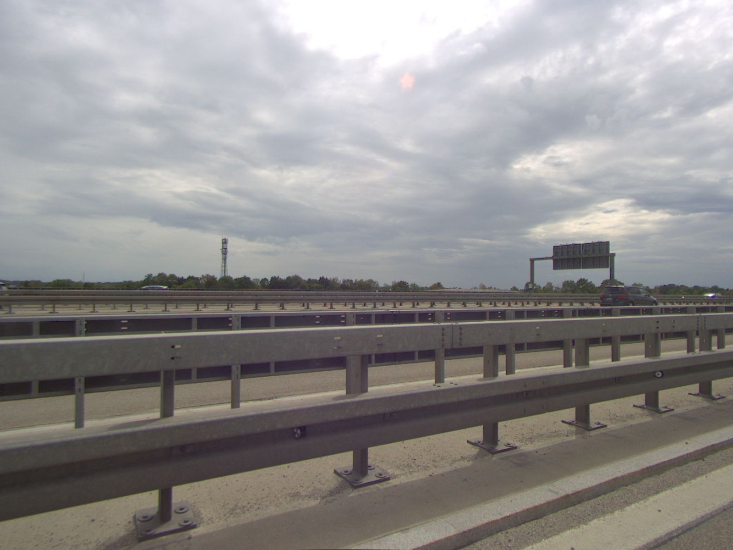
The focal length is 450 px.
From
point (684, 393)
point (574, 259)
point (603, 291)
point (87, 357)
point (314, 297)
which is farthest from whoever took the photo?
point (574, 259)

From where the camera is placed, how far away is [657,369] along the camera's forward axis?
4694mm

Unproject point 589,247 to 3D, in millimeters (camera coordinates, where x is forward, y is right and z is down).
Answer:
(74495, 36174, -4240)

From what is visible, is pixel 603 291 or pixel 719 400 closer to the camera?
pixel 719 400

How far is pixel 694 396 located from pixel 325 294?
18.2 m

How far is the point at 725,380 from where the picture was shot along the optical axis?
6732 mm

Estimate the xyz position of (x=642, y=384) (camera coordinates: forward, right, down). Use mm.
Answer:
(4537, 2722, 1044)

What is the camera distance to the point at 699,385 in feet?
19.9

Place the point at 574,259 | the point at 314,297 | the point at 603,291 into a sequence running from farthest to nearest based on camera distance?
the point at 574,259 > the point at 603,291 > the point at 314,297

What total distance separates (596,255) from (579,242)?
12.2 ft

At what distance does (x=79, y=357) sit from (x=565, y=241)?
81061 mm

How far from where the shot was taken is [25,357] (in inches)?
314

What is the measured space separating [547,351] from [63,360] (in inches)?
381

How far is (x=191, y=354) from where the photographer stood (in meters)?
8.62

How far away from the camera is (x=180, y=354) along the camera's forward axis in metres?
8.51

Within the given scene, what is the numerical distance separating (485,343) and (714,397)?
3887mm

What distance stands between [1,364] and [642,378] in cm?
917

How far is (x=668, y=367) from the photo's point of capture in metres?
4.89

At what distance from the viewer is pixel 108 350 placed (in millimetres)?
8913

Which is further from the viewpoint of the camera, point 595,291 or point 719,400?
point 595,291

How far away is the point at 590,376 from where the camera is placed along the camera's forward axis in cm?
425

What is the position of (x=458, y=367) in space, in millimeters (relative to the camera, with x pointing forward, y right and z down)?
(8036, 1630, 1579)

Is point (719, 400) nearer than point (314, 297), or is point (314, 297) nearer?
point (719, 400)
